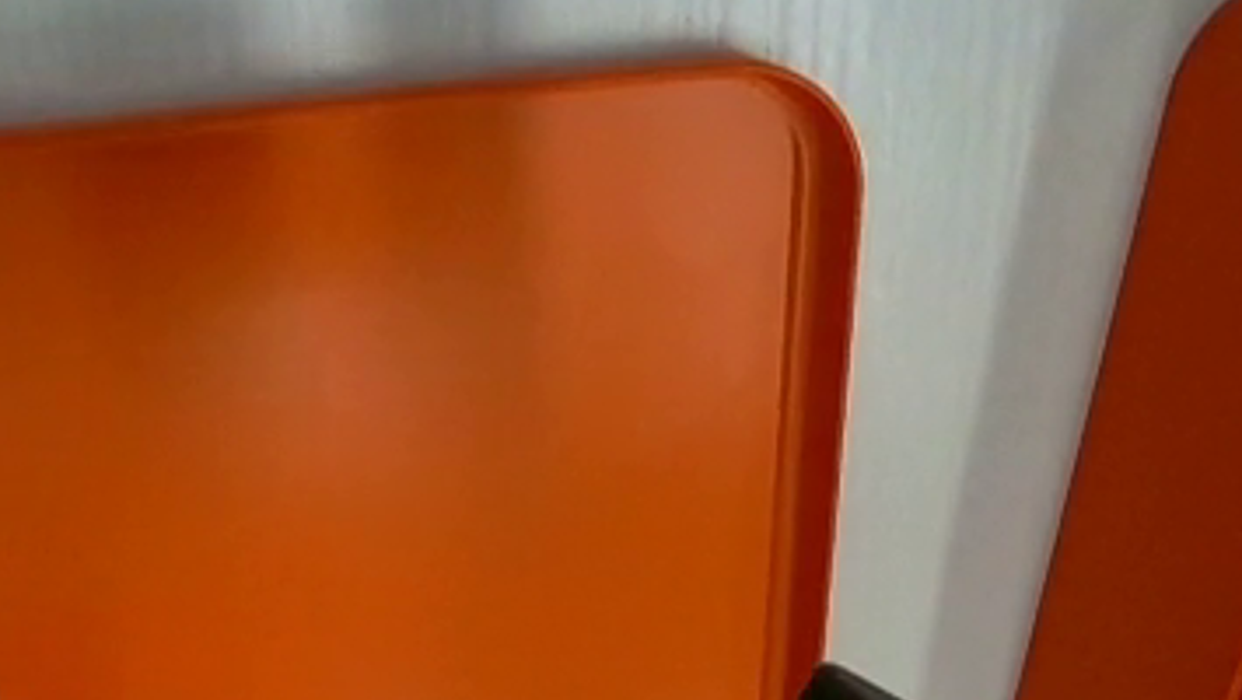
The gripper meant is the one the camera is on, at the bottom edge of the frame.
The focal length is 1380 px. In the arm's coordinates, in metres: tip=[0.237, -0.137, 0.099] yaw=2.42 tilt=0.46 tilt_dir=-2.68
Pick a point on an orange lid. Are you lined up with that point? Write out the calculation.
Orange lid: pixel (355, 467)
Going straight down, the gripper lands at: (299, 410)
Gap right in the picture ~ 0.009 m
Gap up in the picture ~ -0.011 m
Picture right, in the arm's axes = (cos(yaw), sin(yaw)) = (cos(2.42), sin(2.42)) = (-0.751, 0.661)
Picture up, in the arm's axes = (-sin(yaw), cos(yaw)) = (-0.661, -0.751)
Move = gap right * picture right + gap up * picture up = 0.009 * (-0.751, 0.661) + (-0.011) * (-0.661, -0.751) = (0.001, 0.014) m
Goal = tip + move = (0.237, -0.137) + (0.001, 0.014) = (0.238, -0.123) m
Length of the move = sqrt(0.001**2 + 0.014**2) = 0.014 m
Lined up (within 0.02 m)? 0.014 < 0.02, so yes
